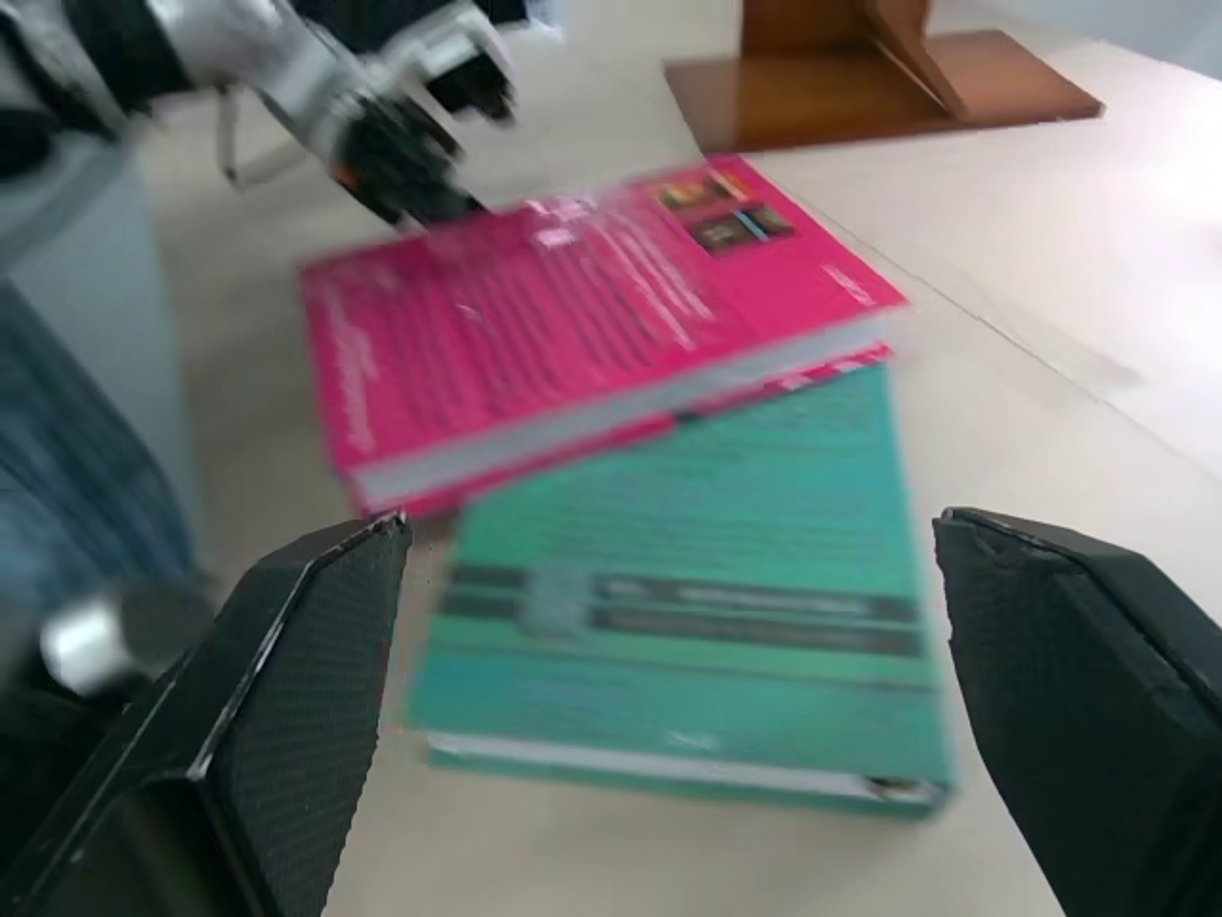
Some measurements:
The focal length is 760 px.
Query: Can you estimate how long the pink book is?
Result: Around 24 centimetres
